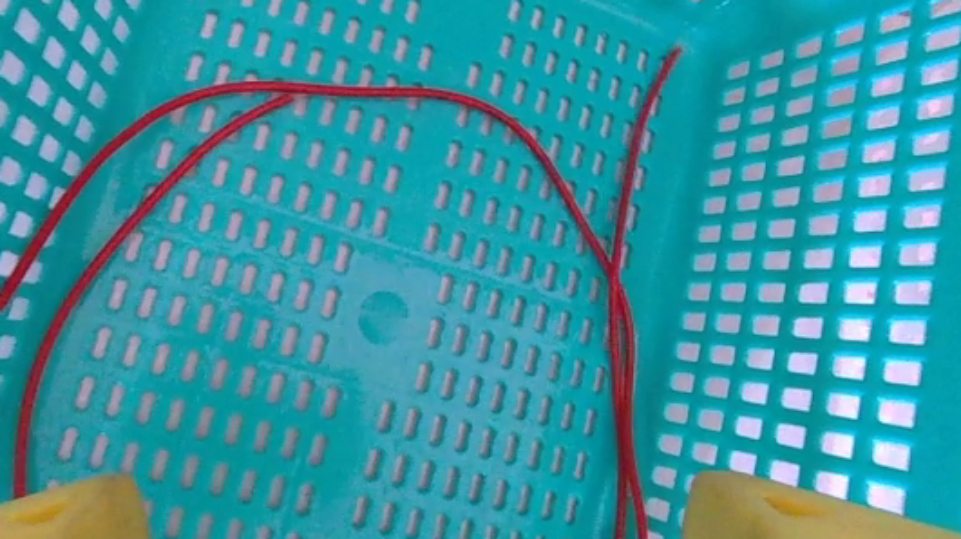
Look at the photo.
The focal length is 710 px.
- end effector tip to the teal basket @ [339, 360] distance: 13.6 cm.
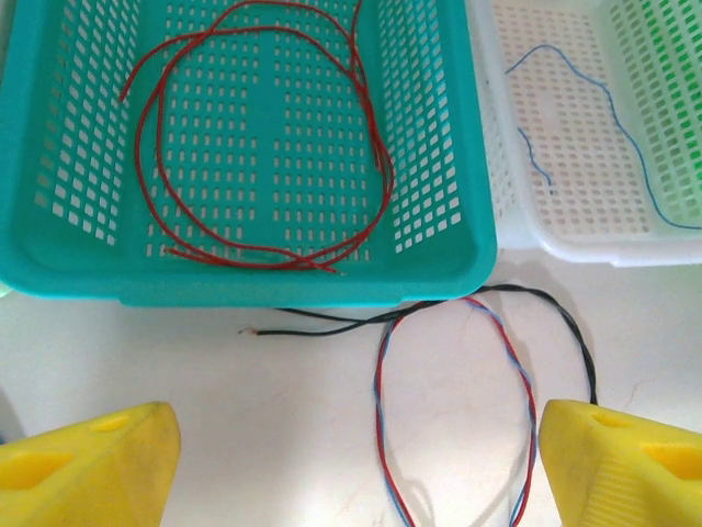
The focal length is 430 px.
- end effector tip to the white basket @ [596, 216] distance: 39.3 cm.
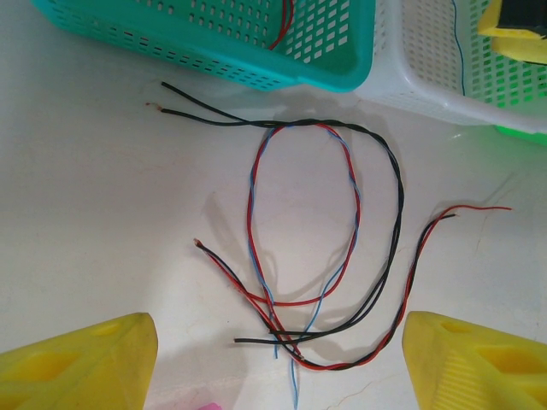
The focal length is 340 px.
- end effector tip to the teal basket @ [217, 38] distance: 17.5 cm.
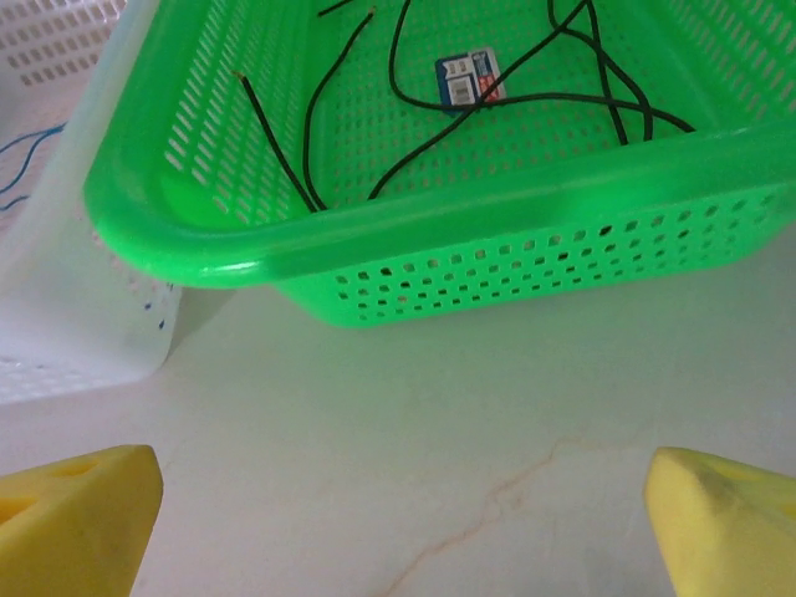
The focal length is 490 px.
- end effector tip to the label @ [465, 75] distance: 24.6 cm.
